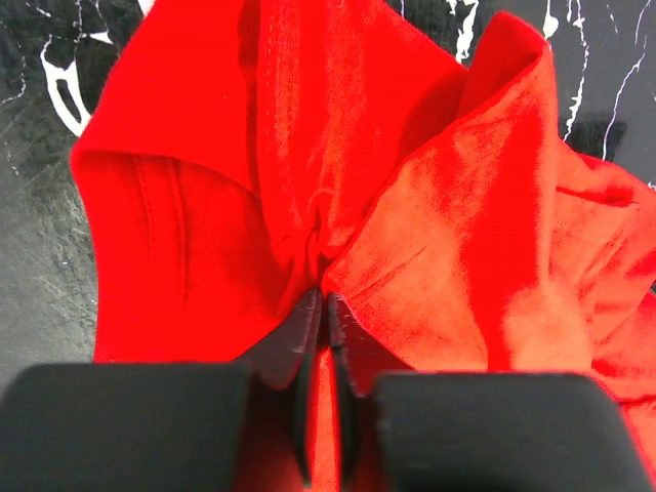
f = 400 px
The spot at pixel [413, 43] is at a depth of 13.4 cm.
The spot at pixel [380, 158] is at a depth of 14.4 cm.
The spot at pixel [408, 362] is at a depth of 8.2 cm.
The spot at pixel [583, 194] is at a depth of 17.5 cm.
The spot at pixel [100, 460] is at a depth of 2.9 cm.
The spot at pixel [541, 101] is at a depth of 13.4 cm.
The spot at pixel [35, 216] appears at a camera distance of 11.5 cm.
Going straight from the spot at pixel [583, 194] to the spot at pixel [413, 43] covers 10.4 cm.
